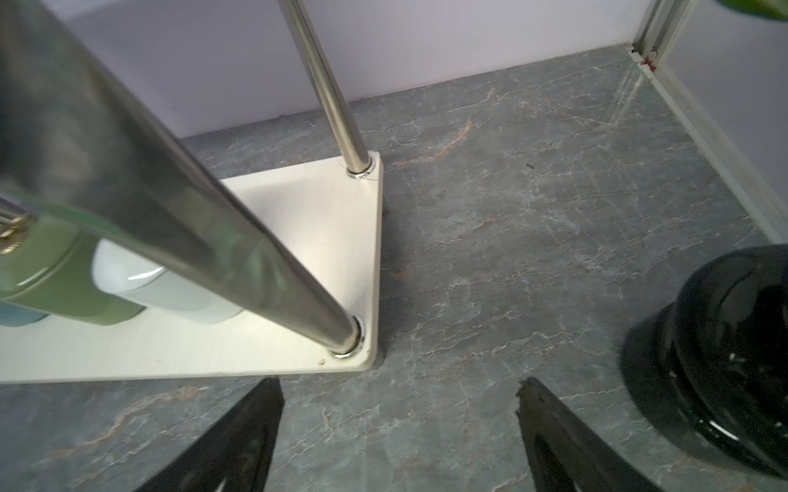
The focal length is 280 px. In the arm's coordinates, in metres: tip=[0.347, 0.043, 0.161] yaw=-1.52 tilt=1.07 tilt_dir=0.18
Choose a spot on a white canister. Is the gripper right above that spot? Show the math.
White canister: at (127, 275)
Going straight down, the gripper lands at: (442, 419)
Gap right in the image: about -0.169 m
Gap up in the image: about 0.064 m
Image right, in the arm's axes = (cos(yaw), sin(yaw)) = (cos(-1.52), sin(-1.52)) = (0.051, -0.999)
Image up, in the arm's axes = (-sin(yaw), cos(yaw)) = (0.999, 0.051)
Move = gap right * image right + gap up * image up = -0.169 * (0.051, -0.999) + 0.064 * (0.999, 0.051) = (0.055, 0.172) m
Target = tip + move = (0.347, 0.043) + (0.055, 0.172) = (0.402, 0.215) m
Length of the move = sqrt(0.055^2 + 0.172^2) = 0.181 m
Lined up (within 0.02 m)? 0.181 >= 0.02, so no
